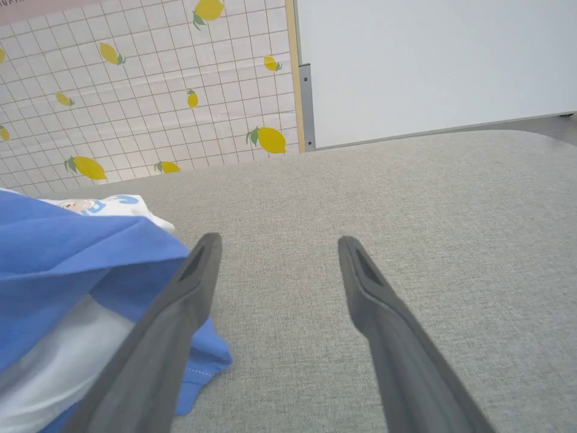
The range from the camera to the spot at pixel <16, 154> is 0.859 m.
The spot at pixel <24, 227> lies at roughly 0.133 m from the camera.
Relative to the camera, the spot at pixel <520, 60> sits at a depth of 1.019 m.
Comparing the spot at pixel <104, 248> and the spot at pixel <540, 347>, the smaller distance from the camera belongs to the spot at pixel <104, 248>.
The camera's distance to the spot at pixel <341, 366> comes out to 0.170 m.
